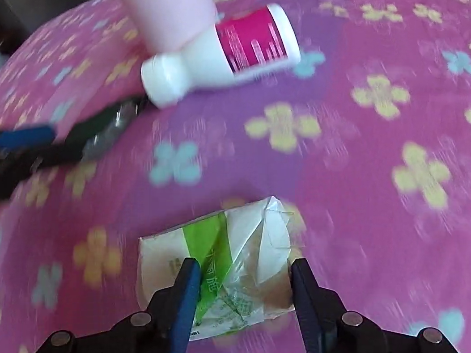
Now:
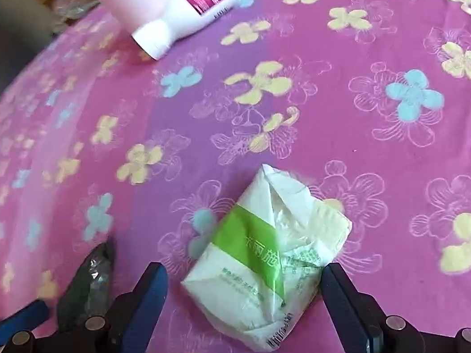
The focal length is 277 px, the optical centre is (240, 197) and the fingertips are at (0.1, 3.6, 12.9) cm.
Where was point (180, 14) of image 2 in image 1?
[206, 62]
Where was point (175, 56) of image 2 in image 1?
[185, 114]
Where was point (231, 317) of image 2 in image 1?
out of view
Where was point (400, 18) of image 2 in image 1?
out of view
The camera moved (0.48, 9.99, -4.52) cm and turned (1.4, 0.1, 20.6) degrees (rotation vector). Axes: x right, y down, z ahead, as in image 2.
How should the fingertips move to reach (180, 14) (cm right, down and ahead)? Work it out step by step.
In image 1: (206, 62)
Lens distortion: too large to triangulate
Depth ≈ 21.2 cm
Right of the camera ≈ -5.6 cm
Down from the camera ≈ -17.1 cm
Offset = (right, down, depth) - fingertips = (-5.6, -17.1, 21.2) - (0.1, 3.6, 12.9) = (-5.7, -20.7, 8.3) cm
Between the fingers? no
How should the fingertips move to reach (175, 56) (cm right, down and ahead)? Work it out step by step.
In image 1: (185, 114)
Lens distortion: too large to triangulate
Depth ≈ 24.0 cm
Right of the camera ≈ -6.4 cm
Down from the camera ≈ -13.9 cm
Offset = (right, down, depth) - fingertips = (-6.4, -13.9, 24.0) - (0.1, 3.6, 12.9) = (-6.5, -17.5, 11.1) cm
Between the fingers? no
